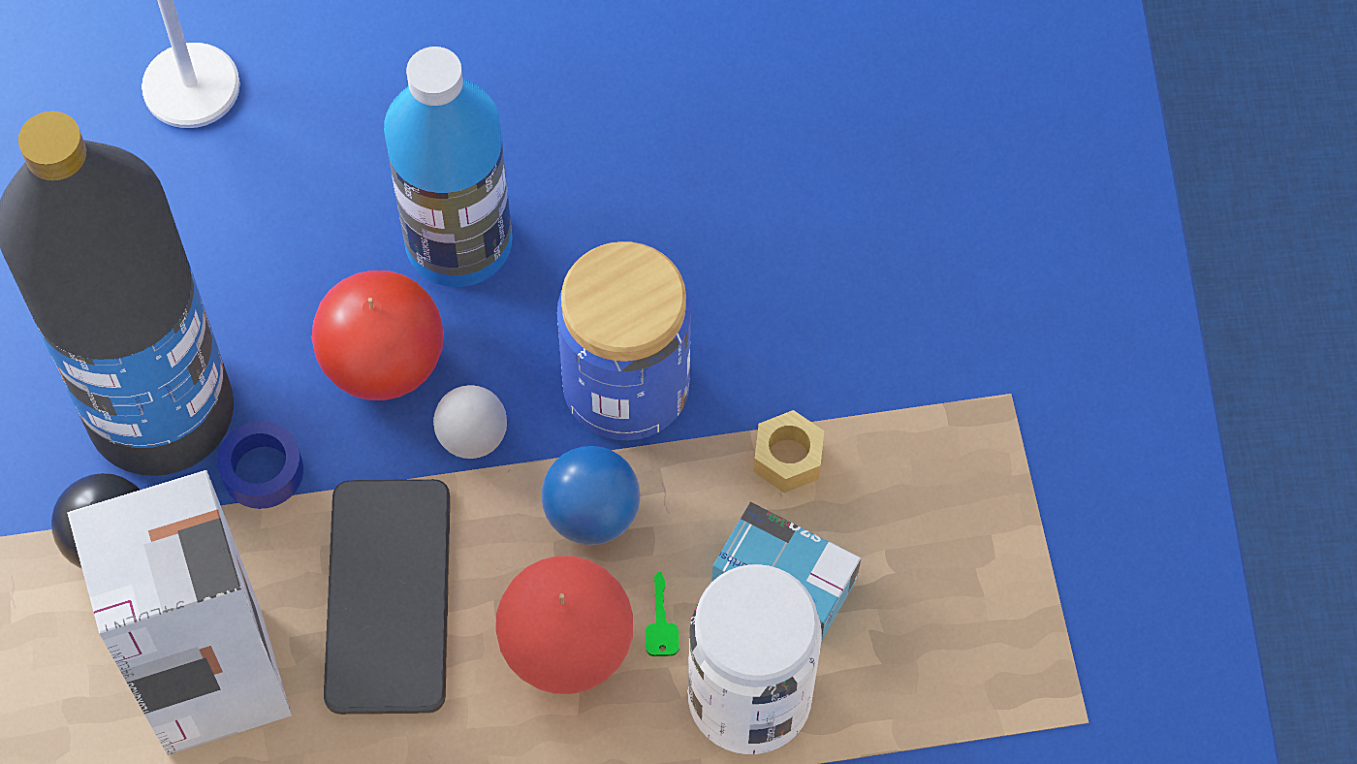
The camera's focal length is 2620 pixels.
est. distance the jar at column 624, row 340 to the box at column 793, row 556 - 16 cm
lens-to-phone at column 388, row 597 distance - 149 cm
sensor-to-box at column 793, row 556 distance - 148 cm
the ball at column 590, row 495 distance from lens - 147 cm
sensor-to-spot at pixel column 468, row 184 distance - 149 cm
